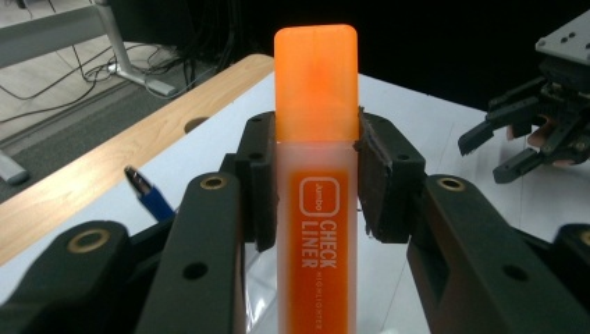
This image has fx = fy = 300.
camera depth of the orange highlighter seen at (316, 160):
3.9 inches.
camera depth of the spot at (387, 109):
18.1 inches.
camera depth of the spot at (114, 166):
14.7 inches.
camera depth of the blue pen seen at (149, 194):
6.2 inches.
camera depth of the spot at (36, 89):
60.2 inches.
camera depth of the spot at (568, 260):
2.4 inches.
